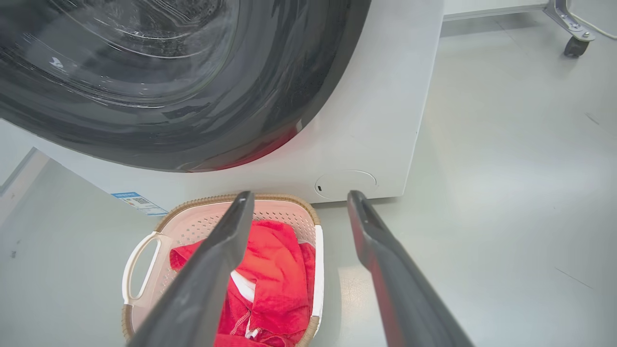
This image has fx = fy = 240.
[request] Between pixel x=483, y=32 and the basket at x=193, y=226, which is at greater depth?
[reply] Pixel x=483, y=32.
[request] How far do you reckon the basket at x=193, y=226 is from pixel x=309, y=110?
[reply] 0.319 metres.
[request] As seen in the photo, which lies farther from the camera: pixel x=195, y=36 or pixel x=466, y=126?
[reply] Pixel x=466, y=126.
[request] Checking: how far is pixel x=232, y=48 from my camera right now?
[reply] 0.240 metres.
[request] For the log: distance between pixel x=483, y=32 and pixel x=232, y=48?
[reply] 0.959 metres.
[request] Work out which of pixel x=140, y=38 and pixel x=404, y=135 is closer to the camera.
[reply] Pixel x=140, y=38.
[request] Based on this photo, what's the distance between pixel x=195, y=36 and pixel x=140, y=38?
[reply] 0.070 metres.
